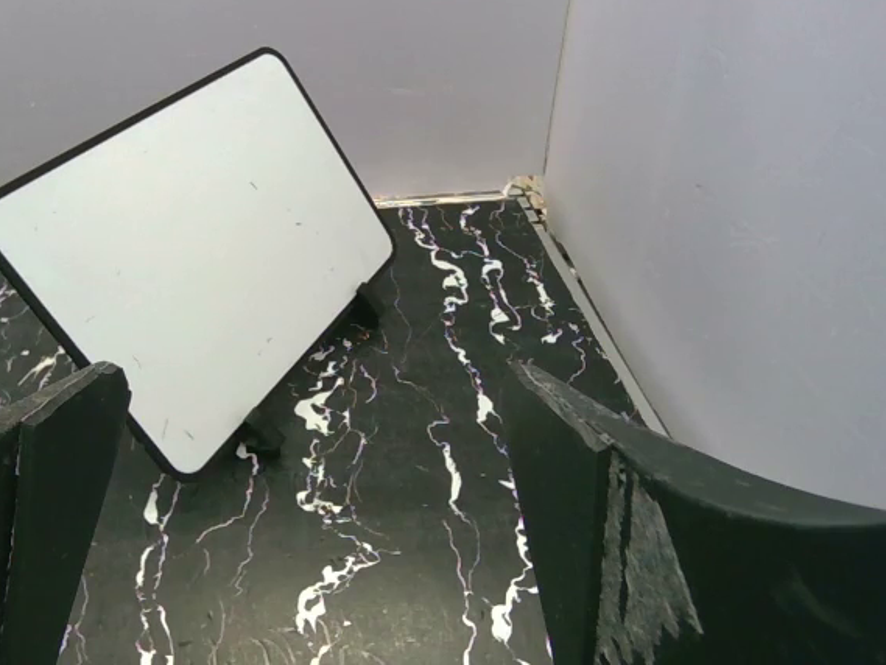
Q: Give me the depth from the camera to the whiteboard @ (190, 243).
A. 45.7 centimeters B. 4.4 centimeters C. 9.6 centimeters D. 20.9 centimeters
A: A
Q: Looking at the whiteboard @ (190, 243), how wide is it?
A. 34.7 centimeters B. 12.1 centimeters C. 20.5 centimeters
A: C
